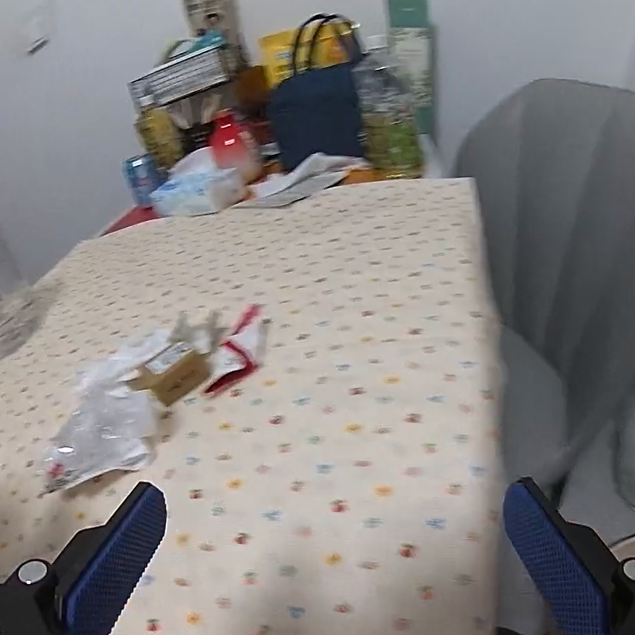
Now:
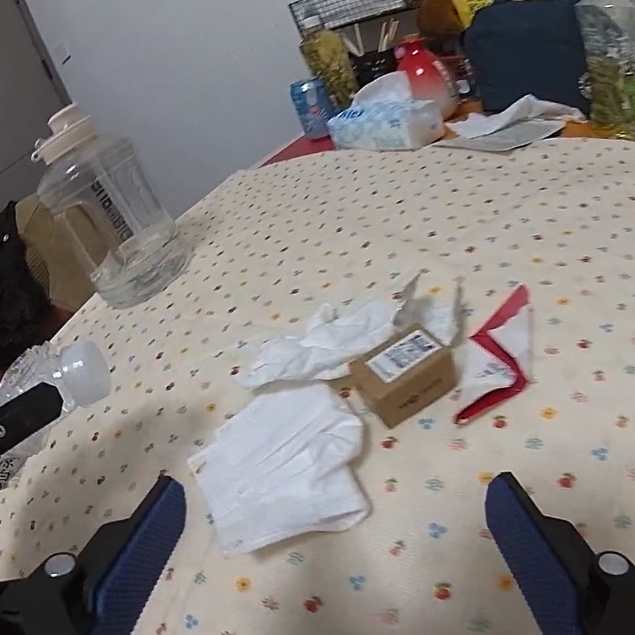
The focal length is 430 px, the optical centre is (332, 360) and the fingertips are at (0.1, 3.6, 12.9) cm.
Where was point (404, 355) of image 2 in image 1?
[169, 357]
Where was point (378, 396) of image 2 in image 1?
[153, 385]
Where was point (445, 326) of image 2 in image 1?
[206, 340]
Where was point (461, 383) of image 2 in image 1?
[214, 373]
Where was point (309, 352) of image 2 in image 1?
[114, 364]
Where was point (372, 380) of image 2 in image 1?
[149, 375]
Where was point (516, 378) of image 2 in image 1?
[246, 363]
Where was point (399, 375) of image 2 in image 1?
[165, 370]
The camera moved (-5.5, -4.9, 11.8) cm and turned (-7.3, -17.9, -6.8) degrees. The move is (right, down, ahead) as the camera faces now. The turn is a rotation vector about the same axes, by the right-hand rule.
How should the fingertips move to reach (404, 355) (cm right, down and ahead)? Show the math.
In image 1: (169, 357)
Lens distortion: too large to triangulate
Depth by eye ~ 21.2 cm
Right of the camera = (x - centre x) * depth / focal length = (404 - 332) * 21.2 / 430 = 3.5 cm
Down from the camera = (y - centre y) * depth / focal length = (355 - 360) * 21.2 / 430 = -0.2 cm
Offset = (right, down, depth) - fingertips = (3.5, -0.2, 21.2) - (0.1, 3.6, 12.9) = (3.4, -3.8, 8.3) cm
Would closing now pinch that exact spot? no
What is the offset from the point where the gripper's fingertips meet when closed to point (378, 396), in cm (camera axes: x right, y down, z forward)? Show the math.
In image 1: (153, 385)
Lens distortion: too large to triangulate
Depth by eye ~ 20.1 cm
Right of the camera = (x - centre x) * depth / focal length = (378 - 332) * 20.1 / 430 = 2.2 cm
Down from the camera = (y - centre y) * depth / focal length = (396 - 360) * 20.1 / 430 = 1.7 cm
Offset = (right, down, depth) - fingertips = (2.2, 1.7, 20.1) - (0.1, 3.6, 12.9) = (2.1, -1.9, 7.2) cm
Would closing now pinch that exact spot? no
